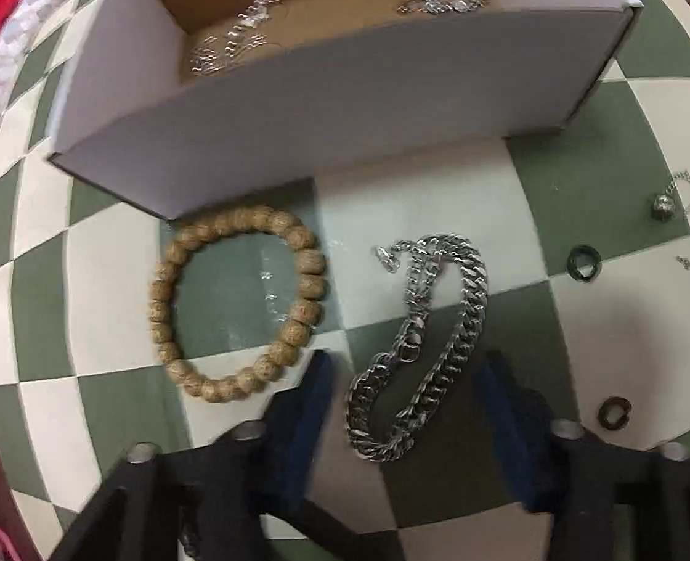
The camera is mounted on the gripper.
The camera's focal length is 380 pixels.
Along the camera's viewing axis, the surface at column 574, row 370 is 11.5 cm out.
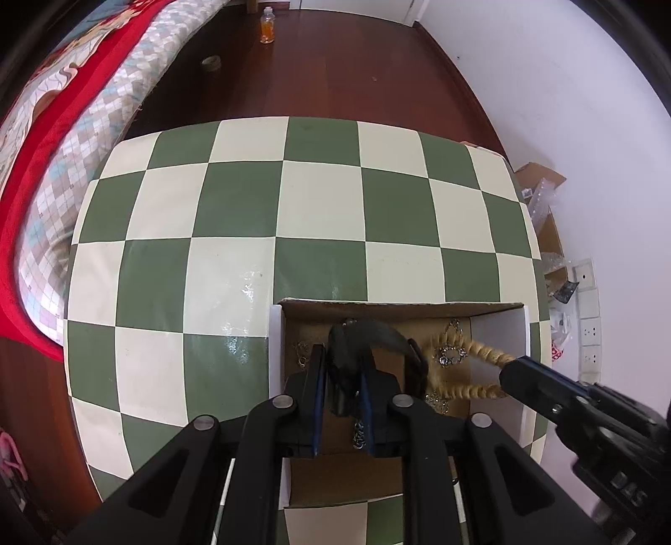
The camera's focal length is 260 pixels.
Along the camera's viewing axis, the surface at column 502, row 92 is 72.7 cm out.
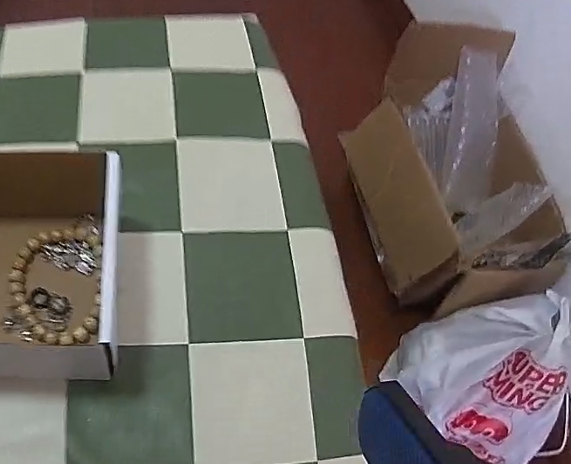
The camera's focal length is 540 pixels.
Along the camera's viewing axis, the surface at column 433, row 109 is 93.0 cm out.
